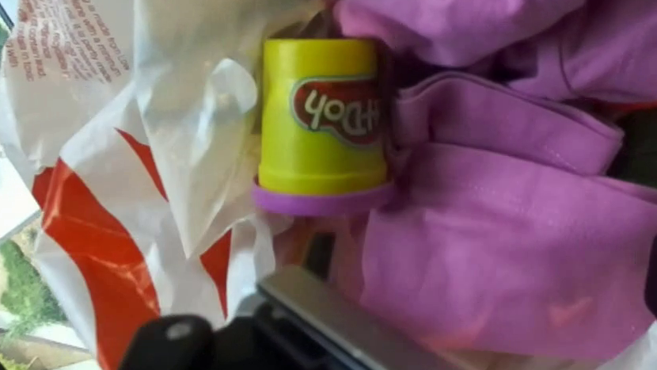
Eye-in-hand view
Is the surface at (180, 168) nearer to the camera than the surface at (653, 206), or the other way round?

the surface at (653, 206)

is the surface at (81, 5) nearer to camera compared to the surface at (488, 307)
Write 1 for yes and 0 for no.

0

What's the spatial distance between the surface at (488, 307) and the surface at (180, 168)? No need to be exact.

around 11cm

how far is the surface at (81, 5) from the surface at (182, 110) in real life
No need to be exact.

around 11cm

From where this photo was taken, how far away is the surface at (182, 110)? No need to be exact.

around 19cm

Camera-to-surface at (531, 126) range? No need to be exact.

around 18cm

